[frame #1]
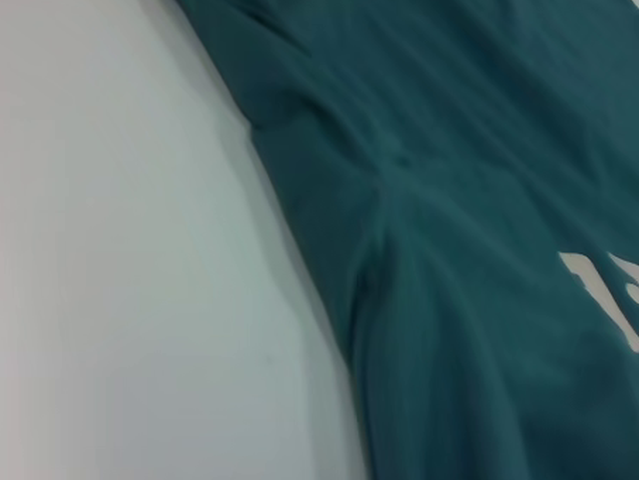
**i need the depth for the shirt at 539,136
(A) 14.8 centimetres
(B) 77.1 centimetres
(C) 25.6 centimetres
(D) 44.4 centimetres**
(D) 44.4 centimetres

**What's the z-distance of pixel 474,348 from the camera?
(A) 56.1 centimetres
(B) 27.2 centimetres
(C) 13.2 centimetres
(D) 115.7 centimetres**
(B) 27.2 centimetres

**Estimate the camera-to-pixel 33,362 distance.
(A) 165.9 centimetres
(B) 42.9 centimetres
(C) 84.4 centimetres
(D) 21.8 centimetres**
(D) 21.8 centimetres

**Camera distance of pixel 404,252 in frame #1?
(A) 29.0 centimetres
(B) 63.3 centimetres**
(A) 29.0 centimetres

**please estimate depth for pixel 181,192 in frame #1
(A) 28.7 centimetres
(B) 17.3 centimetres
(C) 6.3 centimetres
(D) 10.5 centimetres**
(A) 28.7 centimetres

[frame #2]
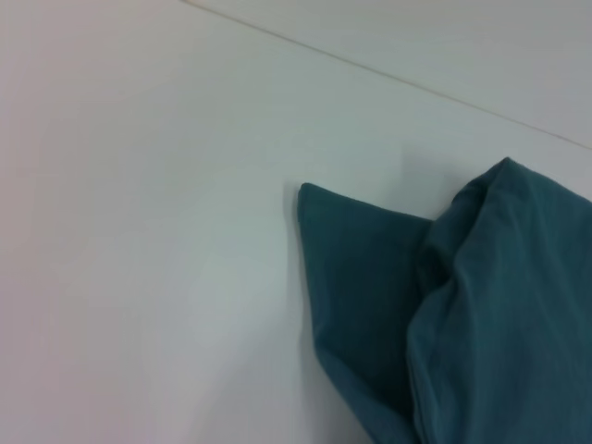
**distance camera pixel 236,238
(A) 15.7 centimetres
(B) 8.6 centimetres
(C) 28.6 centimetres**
(C) 28.6 centimetres

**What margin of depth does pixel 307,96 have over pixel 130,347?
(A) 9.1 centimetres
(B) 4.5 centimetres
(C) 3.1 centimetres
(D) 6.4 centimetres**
(A) 9.1 centimetres

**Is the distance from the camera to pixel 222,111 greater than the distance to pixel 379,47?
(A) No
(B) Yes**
(A) No

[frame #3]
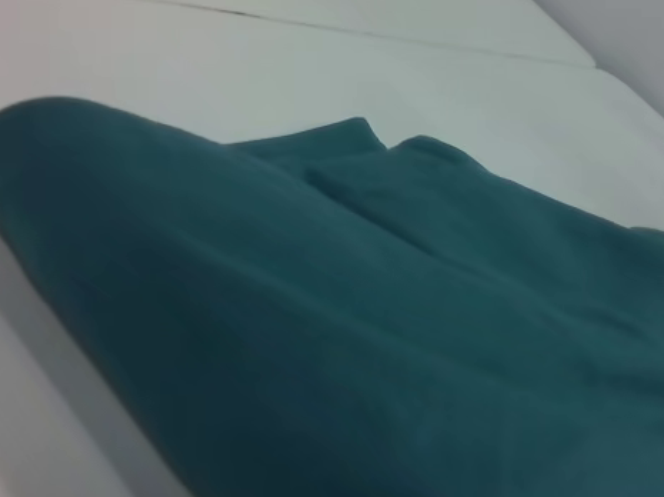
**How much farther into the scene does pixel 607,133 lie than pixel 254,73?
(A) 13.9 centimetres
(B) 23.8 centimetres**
(B) 23.8 centimetres

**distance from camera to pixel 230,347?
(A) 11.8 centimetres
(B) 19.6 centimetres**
(B) 19.6 centimetres

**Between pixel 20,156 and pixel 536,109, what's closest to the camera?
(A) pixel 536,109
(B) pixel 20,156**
(B) pixel 20,156

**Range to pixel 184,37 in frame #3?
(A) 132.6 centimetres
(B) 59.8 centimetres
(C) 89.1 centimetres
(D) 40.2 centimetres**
(D) 40.2 centimetres

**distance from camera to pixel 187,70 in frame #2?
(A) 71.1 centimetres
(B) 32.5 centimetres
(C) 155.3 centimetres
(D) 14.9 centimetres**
(B) 32.5 centimetres

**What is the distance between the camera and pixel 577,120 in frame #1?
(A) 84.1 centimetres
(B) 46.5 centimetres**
(B) 46.5 centimetres

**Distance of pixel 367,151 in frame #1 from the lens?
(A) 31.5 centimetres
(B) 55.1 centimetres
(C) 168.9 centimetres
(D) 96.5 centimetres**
(A) 31.5 centimetres

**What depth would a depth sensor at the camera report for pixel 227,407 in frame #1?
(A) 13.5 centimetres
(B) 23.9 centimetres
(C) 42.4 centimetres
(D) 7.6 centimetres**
(B) 23.9 centimetres

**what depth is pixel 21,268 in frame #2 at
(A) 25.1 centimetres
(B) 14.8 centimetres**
(A) 25.1 centimetres

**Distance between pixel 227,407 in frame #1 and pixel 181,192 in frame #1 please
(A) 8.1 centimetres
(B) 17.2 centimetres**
(A) 8.1 centimetres

